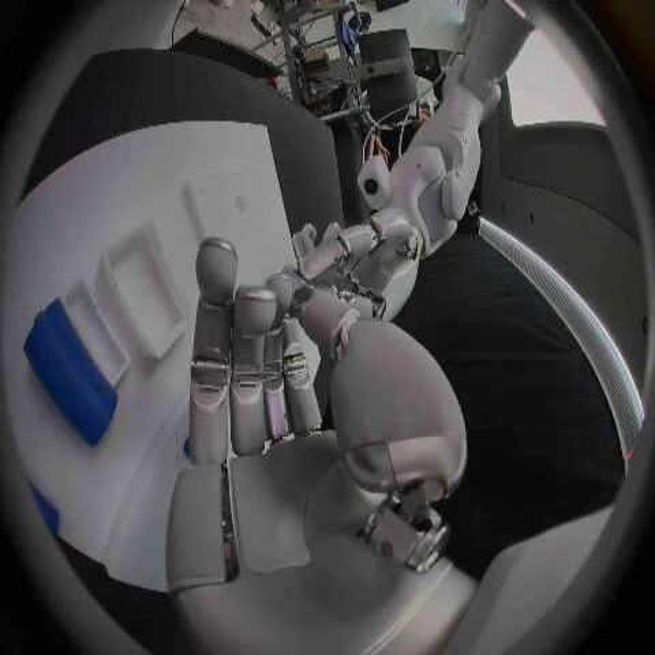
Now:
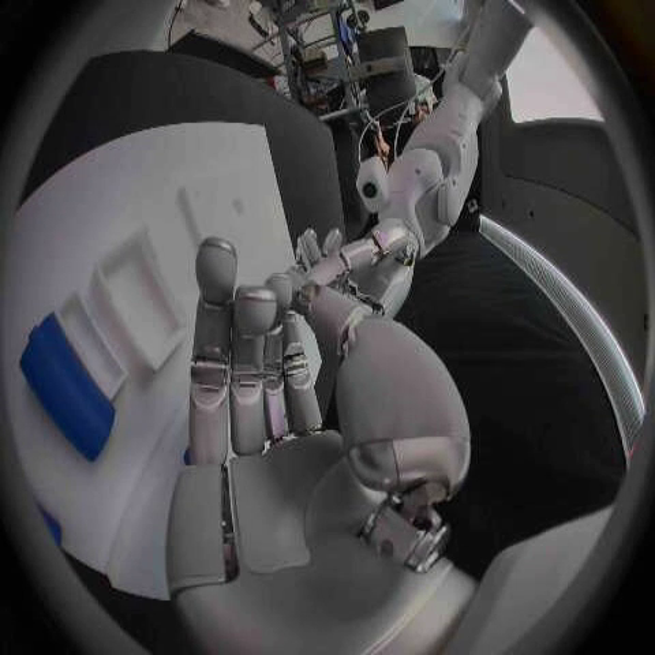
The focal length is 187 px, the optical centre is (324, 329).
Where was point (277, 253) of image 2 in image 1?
[278, 249]
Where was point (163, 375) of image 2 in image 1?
[165, 364]
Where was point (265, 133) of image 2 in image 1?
[267, 133]
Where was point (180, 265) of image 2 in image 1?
[184, 258]
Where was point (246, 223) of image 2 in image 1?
[247, 220]
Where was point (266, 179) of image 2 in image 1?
[268, 178]
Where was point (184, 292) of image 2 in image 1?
[187, 285]
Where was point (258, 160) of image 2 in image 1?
[260, 159]
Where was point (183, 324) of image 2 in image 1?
[186, 316]
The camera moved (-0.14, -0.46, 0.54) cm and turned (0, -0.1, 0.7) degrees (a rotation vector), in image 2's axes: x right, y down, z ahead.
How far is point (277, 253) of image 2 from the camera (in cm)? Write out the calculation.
In image 1: (278, 249)
Lens distortion: too large to triangulate
Depth by eye: about 25.1 cm
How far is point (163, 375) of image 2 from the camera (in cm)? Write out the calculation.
In image 1: (165, 364)
Lens distortion: too large to triangulate
Depth by eye: about 10.8 cm
